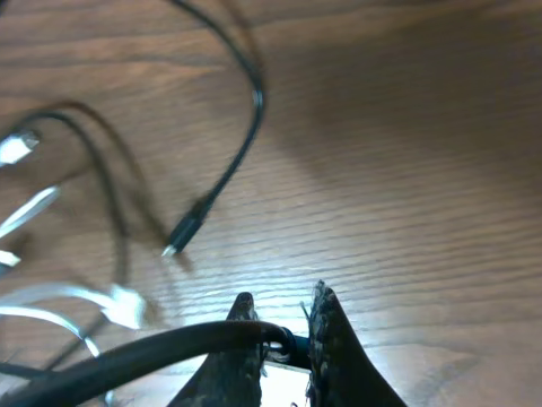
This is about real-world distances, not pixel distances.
How far is the spot at (x=77, y=76) to the spot at (x=364, y=178)? Answer: ~177 mm.
Guess how far the spot at (x=155, y=263) is from the lens. Answer: ~215 mm.
Find the distance between the spot at (x=77, y=76) and the camera. Answer: ~215 mm.
Estimate, in the real 3D scene, the distance from the spot at (x=227, y=101) to the spot at (x=155, y=263). Answer: ~103 mm.
What's the distance to the spot at (x=227, y=101) from the camera position? Answer: ~207 mm.
